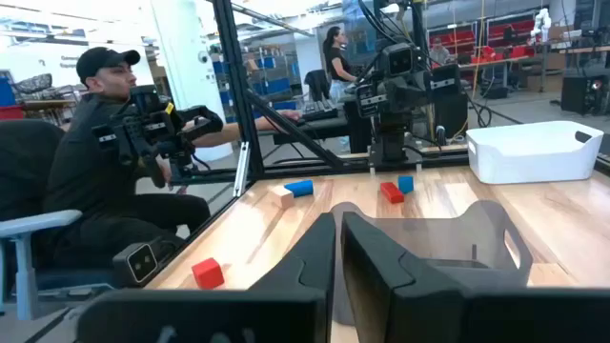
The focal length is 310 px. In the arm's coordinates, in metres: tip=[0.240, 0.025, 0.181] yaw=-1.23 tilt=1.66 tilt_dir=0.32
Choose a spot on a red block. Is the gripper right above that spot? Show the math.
Red block: pixel (206, 270)
Where the gripper would land: below the image
Gap right in the image ≈ -0.171 m
Gap up in the image ≈ 0.258 m
Image right, in the arm's axes = (cos(yaw), sin(yaw)) = (cos(-1.23), sin(-1.23)) = (0.334, -0.942)
Image up, in the arm's axes = (-sin(yaw), cos(yaw)) = (0.942, 0.334)
Move = gap right × image right + gap up × image up = -0.171 × (0.334, -0.942) + 0.258 × (0.942, 0.334) = (0.186, 0.247) m
Target = tip + move = (0.240, 0.025) + (0.186, 0.247) = (0.426, 0.272) m
Length of the move = √(0.186² + 0.247²) = 0.309 m
Lined up (within 0.02 m)? 0.309 ≥ 0.02, so no
